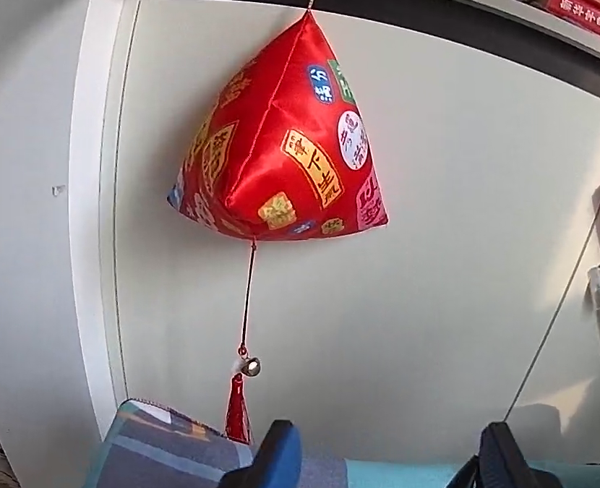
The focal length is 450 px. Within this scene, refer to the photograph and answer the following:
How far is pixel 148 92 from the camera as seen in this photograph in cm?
41.6

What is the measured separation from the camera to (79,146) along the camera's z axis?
39.7cm

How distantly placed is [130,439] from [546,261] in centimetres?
43.7

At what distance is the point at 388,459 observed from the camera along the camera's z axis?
554 millimetres

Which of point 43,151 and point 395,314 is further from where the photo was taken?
point 395,314

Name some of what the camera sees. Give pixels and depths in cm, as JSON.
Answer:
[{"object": "red pouch", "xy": [279, 138], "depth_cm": 28.3}]

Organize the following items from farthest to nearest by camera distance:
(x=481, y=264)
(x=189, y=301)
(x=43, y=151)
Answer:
1. (x=189, y=301)
2. (x=481, y=264)
3. (x=43, y=151)

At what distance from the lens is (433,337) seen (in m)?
0.479

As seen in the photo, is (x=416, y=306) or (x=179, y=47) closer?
(x=179, y=47)

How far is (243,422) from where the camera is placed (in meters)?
0.410

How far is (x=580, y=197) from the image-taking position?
0.402m

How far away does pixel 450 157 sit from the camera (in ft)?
1.336

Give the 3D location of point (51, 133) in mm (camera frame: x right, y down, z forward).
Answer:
(-246, -115, 376)

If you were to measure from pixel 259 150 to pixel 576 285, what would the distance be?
1.281 feet

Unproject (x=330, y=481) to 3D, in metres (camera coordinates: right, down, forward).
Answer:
(0.015, 0.157, 0.267)

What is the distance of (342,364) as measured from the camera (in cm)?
50.2

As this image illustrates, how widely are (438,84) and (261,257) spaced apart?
0.246 meters

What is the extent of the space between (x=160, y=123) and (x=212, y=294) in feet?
0.632
